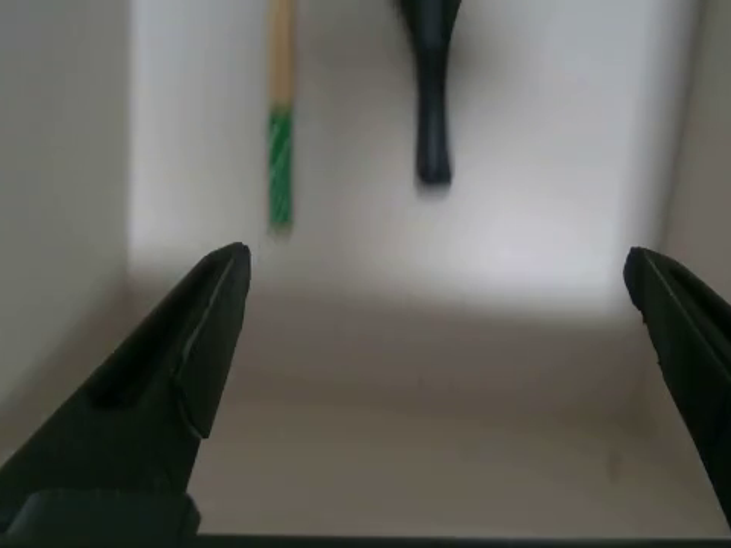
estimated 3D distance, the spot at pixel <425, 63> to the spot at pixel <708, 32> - 170 millimeters
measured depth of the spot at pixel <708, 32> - 276 millimeters
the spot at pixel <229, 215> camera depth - 317 millimeters
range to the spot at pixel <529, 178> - 296 millimeters
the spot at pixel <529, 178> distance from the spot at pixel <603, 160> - 47 millimeters
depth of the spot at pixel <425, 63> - 281 millimeters
